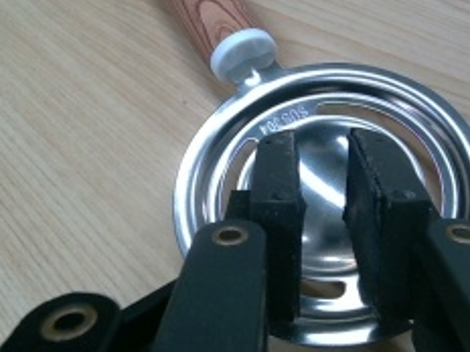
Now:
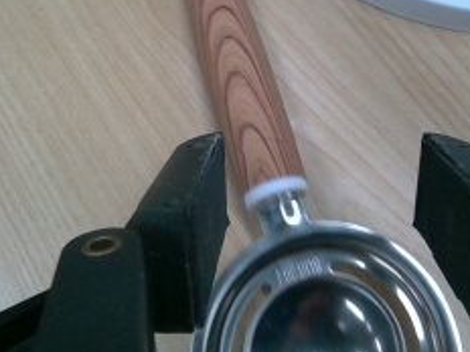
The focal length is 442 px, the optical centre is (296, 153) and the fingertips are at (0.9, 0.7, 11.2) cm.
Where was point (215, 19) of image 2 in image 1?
out of view
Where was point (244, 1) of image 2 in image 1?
out of view
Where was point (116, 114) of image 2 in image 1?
[88, 73]
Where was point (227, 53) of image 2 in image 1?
out of view
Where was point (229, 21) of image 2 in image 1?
out of view
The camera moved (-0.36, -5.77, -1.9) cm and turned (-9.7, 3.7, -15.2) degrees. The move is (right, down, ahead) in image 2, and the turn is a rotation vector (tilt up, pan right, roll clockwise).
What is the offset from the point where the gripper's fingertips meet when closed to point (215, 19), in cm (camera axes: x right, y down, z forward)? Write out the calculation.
In image 1: out of view, so can't triangulate
Depth by eye: about 15.9 cm
Right of the camera = (x - centre x) * depth / focal length = (215 - 296) * 15.9 / 442 = -2.9 cm
Down from the camera = (y - centre y) * depth / focal length = (19 - 153) * 15.9 / 442 = -4.8 cm
Offset = (right, down, depth) - fingertips = (-2.9, -4.8, 15.9) - (0.9, 0.7, 11.2) = (-3.8, -5.5, 4.7) cm
Between the fingers? no
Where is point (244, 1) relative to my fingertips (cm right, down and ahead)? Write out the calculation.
In image 1: out of view, so can't triangulate
Depth by eye: about 16.9 cm
Right of the camera = (x - centre x) * depth / focal length = (244 - 296) * 16.9 / 442 = -2.0 cm
Down from the camera = (y - centre y) * depth / focal length = (1 - 153) * 16.9 / 442 = -5.8 cm
Offset = (right, down, depth) - fingertips = (-2.0, -5.8, 16.9) - (0.9, 0.7, 11.2) = (-2.9, -6.5, 5.7) cm
Between the fingers? no
